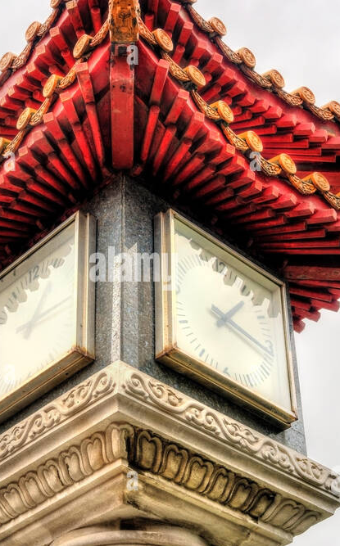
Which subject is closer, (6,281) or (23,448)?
(23,448)

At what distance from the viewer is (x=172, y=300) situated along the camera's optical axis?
5.84m

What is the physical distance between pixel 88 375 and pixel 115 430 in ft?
1.82

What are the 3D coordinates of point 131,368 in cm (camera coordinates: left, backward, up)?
(20, -519, -50)

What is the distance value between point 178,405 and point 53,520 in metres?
1.00

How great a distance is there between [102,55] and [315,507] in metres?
2.91

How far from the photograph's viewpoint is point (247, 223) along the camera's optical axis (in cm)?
677

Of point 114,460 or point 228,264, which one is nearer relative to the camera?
point 114,460

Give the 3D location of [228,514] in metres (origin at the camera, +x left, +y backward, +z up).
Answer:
(-0.33, -5.59, -1.36)

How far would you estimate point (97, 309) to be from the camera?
5.83m

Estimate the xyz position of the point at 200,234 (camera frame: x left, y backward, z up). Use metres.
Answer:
(-0.19, -6.45, 0.25)

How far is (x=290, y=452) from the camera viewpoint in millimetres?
5861

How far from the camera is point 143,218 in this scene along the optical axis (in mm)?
6271

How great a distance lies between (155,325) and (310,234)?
5.15 feet

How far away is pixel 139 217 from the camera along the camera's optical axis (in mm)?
6239

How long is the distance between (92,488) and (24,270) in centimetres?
186

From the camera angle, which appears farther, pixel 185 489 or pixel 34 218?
pixel 34 218

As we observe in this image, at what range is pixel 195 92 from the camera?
6062mm

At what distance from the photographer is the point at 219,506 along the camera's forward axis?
555cm

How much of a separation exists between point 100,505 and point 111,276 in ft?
4.42

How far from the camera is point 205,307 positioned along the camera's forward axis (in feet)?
20.3
